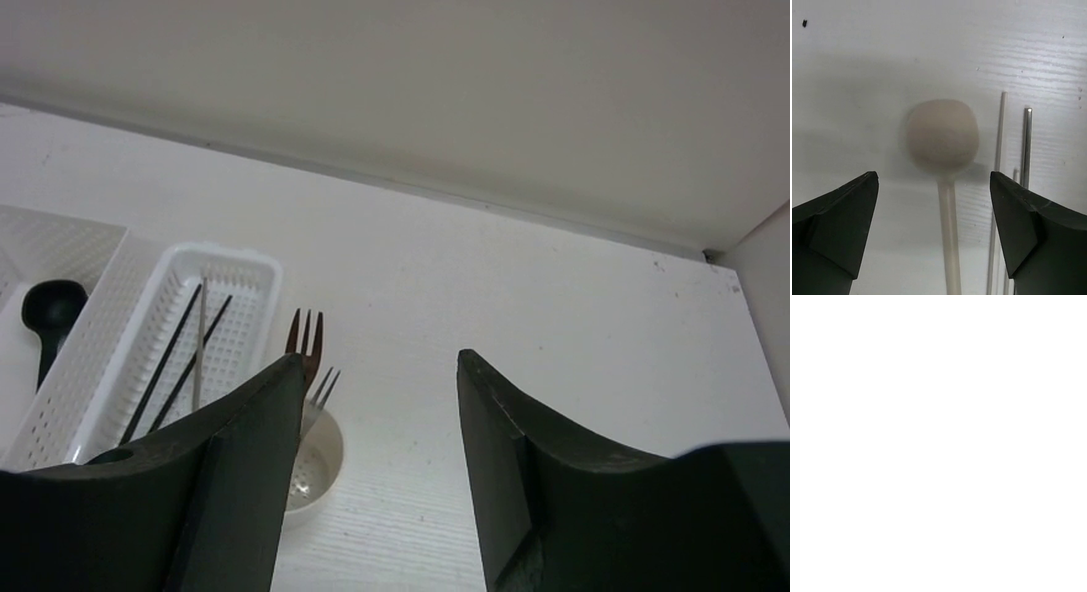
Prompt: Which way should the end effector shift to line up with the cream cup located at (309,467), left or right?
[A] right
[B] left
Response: B

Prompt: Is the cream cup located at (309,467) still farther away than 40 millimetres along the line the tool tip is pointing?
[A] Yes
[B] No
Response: A

